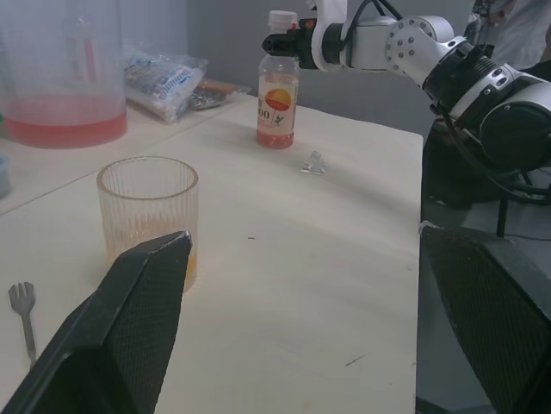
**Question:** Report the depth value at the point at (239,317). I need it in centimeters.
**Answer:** Approx. 26 centimeters.

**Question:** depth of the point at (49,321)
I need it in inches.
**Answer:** Approx. 9 inches.

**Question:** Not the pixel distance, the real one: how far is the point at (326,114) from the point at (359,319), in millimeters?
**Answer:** Approx. 556 millimeters.

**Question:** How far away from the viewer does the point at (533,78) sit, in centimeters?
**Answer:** Approx. 31 centimeters.

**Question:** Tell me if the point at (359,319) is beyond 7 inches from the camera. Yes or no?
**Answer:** Yes.

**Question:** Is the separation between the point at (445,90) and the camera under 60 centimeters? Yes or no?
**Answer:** Yes.

